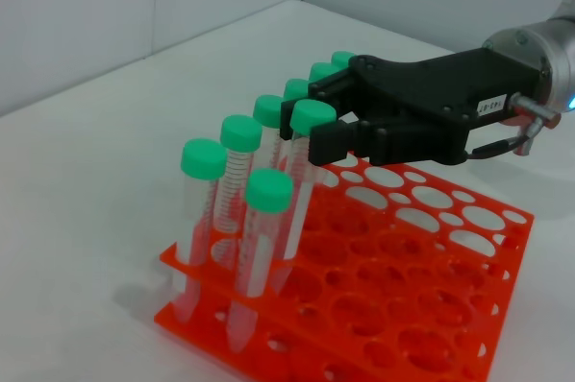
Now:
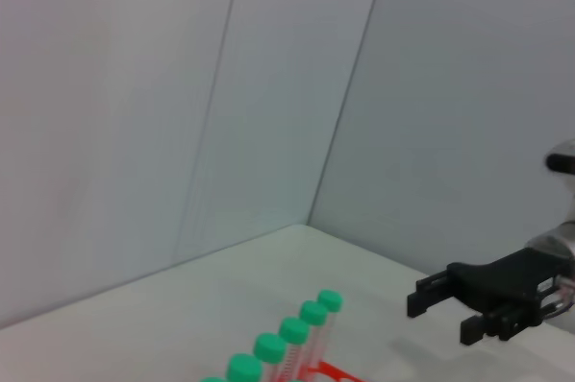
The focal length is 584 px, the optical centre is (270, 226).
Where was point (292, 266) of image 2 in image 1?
[288, 45]
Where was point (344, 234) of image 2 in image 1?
[345, 10]
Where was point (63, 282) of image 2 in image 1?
[25, 65]
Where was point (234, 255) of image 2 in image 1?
[221, 36]
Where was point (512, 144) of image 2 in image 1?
out of view
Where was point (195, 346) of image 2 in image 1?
[186, 131]
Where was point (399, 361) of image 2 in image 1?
hidden
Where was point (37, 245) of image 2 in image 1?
out of view
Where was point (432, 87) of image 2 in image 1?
out of view
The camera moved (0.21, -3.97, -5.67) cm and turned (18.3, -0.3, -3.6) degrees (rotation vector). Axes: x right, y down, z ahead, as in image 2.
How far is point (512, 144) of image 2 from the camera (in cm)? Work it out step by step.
In image 1: out of view, so can't triangulate
Depth: about 90.0 cm
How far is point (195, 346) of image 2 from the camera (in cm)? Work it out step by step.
In image 1: (186, 131)
Lens distortion: small
Without the rotation = (186, 131) rotated by (-18.3, 0.3, 3.6) degrees = (190, 314)
Parallax in y = 314 - 346 = -32 px
Pixels from centre = 314 - 226 = 88 px
Depth = (focal length * move down - pixels from centre * move ahead) / parallax = (584 * (-3.97) - 88 * (-5.67)) / (-32) = (-2318.48 - (-498.96)) / (-32) = -1819.52 / (-32) = 56.9 cm
